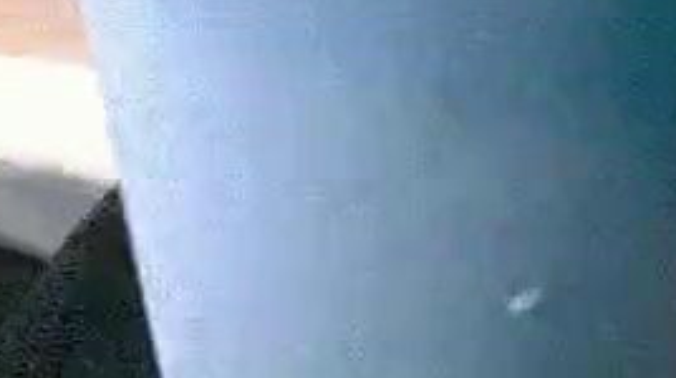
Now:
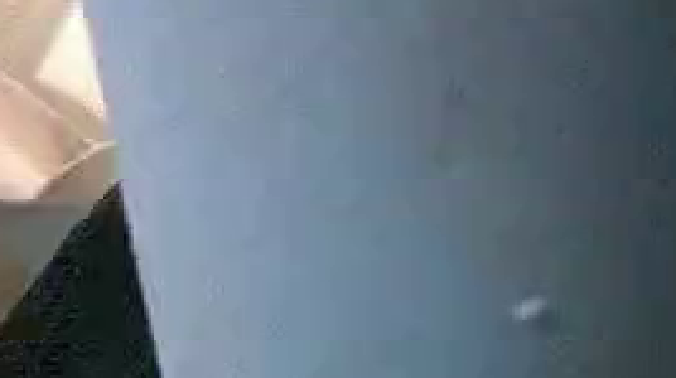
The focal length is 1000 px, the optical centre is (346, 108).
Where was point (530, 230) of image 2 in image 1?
moved
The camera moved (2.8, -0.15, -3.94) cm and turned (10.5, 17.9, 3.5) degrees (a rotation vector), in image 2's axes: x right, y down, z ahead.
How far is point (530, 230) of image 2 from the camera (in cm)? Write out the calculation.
Same point in image 1: it moved, so can't triangulate
Depth by eye ≈ 5.0 cm
